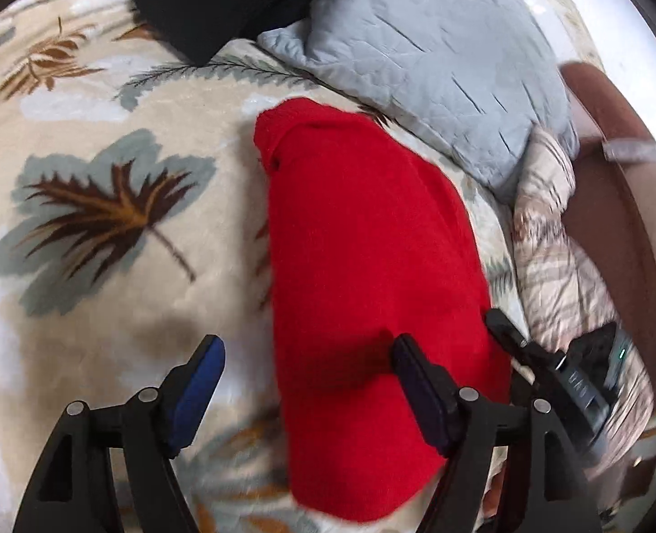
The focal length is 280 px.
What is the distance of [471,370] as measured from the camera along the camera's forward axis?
15.6 cm

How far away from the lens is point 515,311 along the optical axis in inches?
13.08

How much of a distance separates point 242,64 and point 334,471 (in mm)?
349

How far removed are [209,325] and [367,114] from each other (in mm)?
303

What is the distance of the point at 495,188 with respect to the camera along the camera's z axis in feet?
1.458

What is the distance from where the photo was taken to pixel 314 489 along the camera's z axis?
10.5cm

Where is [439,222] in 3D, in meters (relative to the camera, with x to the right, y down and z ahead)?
(0.078, -0.030, 0.180)

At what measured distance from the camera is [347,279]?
0.429 feet

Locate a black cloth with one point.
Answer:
(212,9)

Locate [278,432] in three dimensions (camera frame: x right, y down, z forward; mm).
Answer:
(-28, 99, 144)

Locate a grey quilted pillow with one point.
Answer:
(434,58)

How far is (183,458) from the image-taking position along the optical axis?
0.355 ft

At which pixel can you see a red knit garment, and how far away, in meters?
(365, 293), 0.130 meters

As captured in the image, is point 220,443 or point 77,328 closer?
point 77,328

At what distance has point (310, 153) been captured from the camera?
15.6 cm

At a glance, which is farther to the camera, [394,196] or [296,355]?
[394,196]

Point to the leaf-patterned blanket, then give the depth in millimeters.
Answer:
(96, 204), 124 millimeters

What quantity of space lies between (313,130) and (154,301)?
0.140 m

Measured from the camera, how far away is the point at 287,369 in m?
0.123

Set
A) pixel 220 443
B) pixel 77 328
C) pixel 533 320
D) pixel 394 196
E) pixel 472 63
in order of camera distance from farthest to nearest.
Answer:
pixel 533 320 > pixel 472 63 > pixel 394 196 > pixel 220 443 > pixel 77 328

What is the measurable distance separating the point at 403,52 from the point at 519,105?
25.9 cm

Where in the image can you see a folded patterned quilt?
(555,258)
